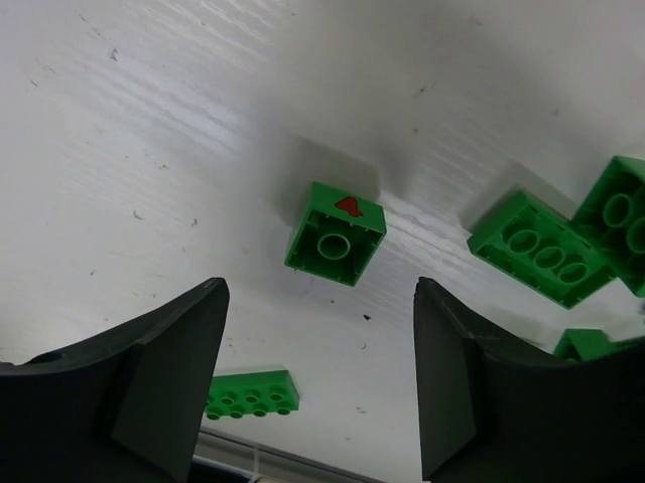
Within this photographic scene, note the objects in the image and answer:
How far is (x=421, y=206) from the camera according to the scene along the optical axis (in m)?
0.169

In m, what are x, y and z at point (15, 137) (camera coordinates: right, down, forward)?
(-0.123, -0.043, 0.157)

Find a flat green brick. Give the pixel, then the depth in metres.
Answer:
(253,393), 0.241 metres

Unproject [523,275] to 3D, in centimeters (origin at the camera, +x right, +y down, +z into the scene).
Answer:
(8.9, 1.3, 17.5)

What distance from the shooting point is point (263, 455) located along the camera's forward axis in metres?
0.319

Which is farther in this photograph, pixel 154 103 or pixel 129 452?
pixel 154 103

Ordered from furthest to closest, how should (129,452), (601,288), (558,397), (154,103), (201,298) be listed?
(601,288), (154,103), (201,298), (129,452), (558,397)

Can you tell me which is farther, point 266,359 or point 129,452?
point 266,359

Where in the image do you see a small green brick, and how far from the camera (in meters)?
[336,233], 0.153 meters

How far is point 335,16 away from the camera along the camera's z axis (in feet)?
0.417

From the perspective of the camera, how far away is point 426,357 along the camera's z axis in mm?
114

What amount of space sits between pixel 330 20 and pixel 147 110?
0.245 feet

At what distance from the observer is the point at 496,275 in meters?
0.190

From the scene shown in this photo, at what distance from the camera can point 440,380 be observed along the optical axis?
3.79 inches

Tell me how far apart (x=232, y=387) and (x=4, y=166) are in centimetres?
16.4

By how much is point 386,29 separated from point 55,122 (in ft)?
0.422

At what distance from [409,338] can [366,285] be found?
48mm

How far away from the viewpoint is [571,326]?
0.210 m

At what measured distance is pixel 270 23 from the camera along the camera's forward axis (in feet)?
0.423
